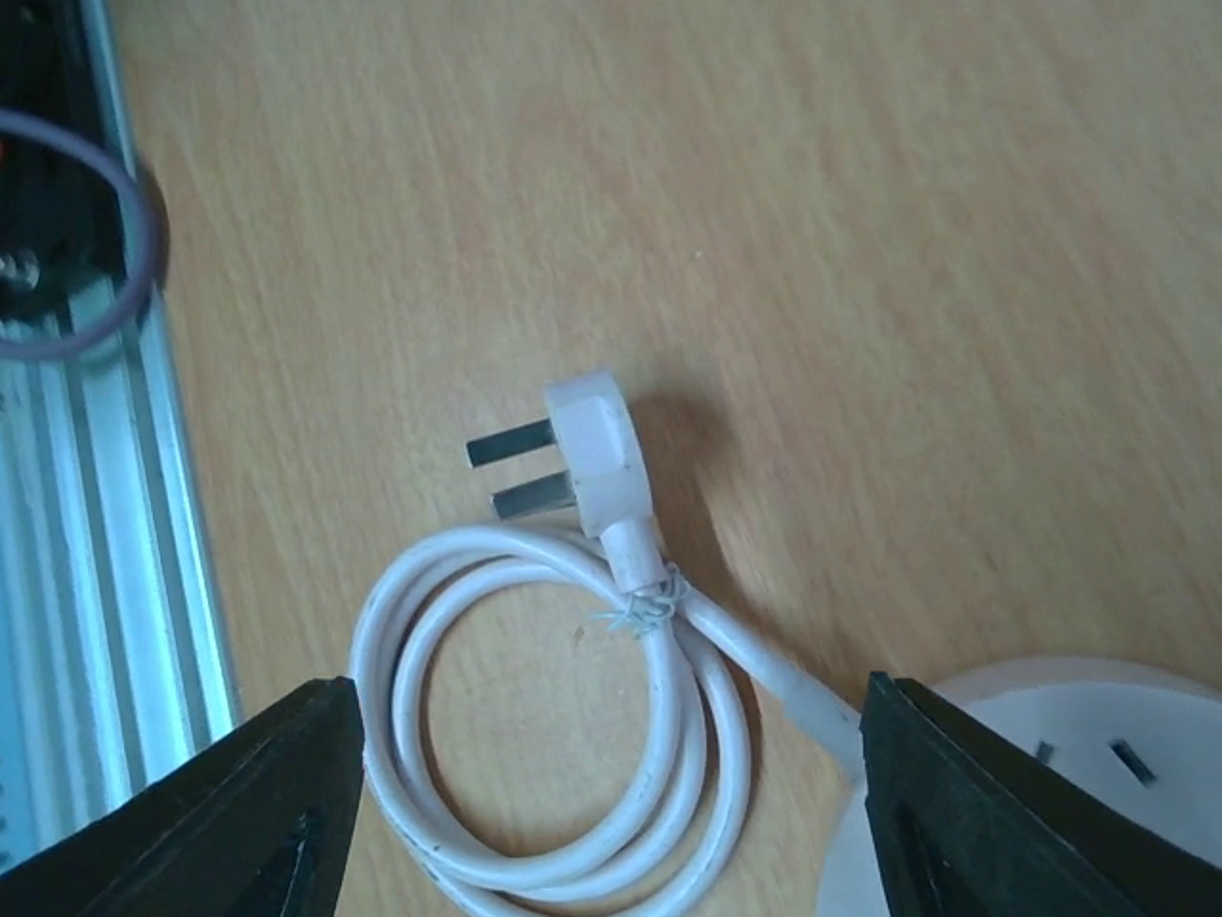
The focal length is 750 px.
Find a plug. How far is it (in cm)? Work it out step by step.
Position in the image: (604, 478)
Opposite edges: (503, 520), (646, 472)
Size in the image = √((646 − 503)² + (520 − 472)²) = 151 px
Real size ≈ 3.3 cm
Depth = focal length × real size / size in the image = 750 × 3.3 / 151 = 16.4 cm
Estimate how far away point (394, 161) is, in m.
0.227
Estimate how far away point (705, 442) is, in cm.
18.3
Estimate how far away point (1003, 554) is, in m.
0.157
